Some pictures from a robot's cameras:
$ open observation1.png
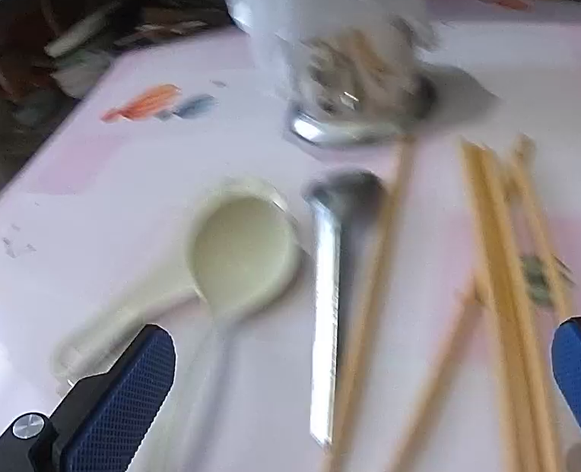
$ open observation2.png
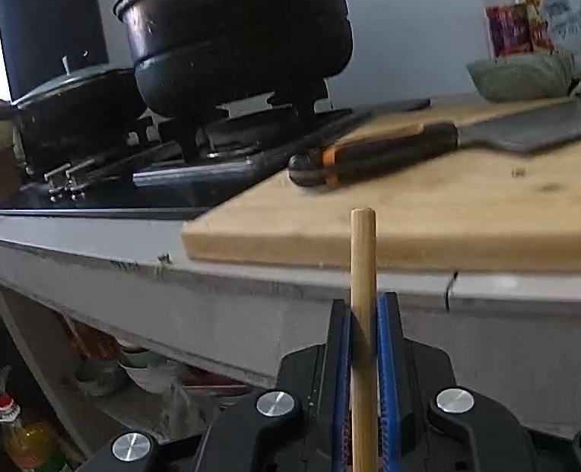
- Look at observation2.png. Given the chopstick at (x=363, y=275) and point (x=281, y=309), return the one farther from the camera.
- Point (x=281, y=309).
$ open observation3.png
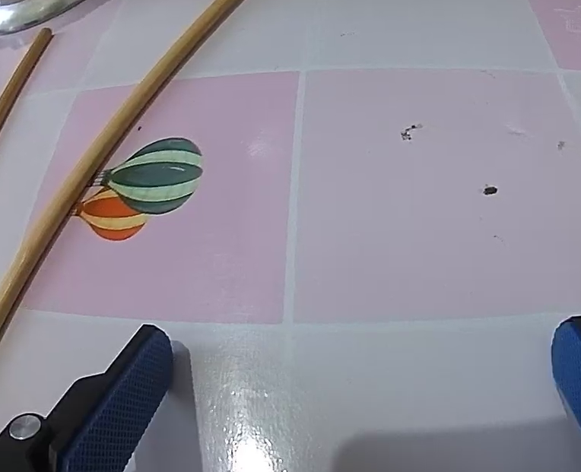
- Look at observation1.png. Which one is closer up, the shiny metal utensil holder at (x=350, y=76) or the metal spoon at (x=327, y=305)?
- The metal spoon.
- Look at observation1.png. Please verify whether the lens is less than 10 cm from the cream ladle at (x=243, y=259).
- No.
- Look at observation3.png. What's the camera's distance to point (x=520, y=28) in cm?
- 16.7 cm.
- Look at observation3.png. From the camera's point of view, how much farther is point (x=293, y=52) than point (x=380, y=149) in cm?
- 2.9 cm.
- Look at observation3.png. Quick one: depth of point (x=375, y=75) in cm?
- 16.3 cm.
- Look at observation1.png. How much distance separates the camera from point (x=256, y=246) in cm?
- 24.5 cm.
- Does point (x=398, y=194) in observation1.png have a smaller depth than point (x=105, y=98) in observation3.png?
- No.
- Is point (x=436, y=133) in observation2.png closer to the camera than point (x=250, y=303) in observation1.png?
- No.
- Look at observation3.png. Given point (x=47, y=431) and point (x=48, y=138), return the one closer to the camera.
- Point (x=47, y=431).
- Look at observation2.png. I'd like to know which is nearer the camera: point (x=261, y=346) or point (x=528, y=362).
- Point (x=528, y=362).
